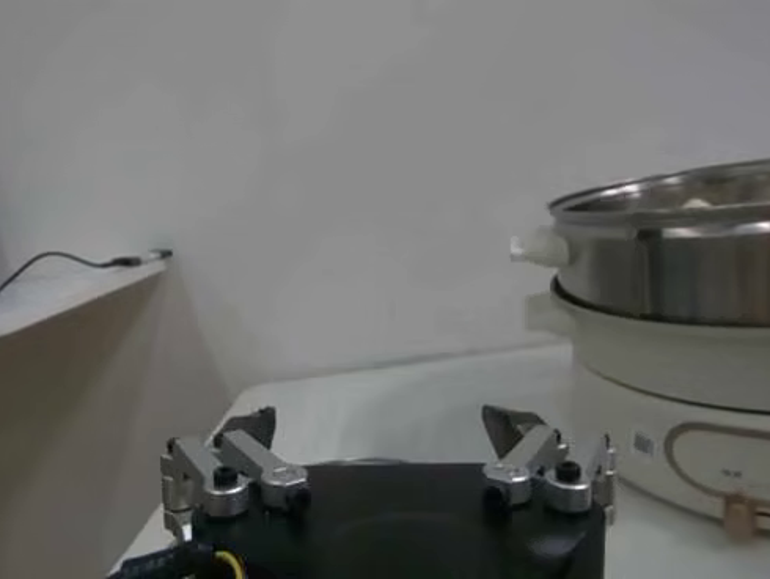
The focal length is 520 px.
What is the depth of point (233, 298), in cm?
76.8
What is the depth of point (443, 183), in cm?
69.6
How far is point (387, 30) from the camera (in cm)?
66.3
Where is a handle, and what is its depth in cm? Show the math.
Position in the image: (539, 247)
Endpoints: (511, 247), (568, 247)
Size in pixels = 568 - 511 = 57 px
True size ~ 4.5 cm
Distance = focal length * true size / size in pixels = 520 * 4.5 / 57 = 41.1 cm
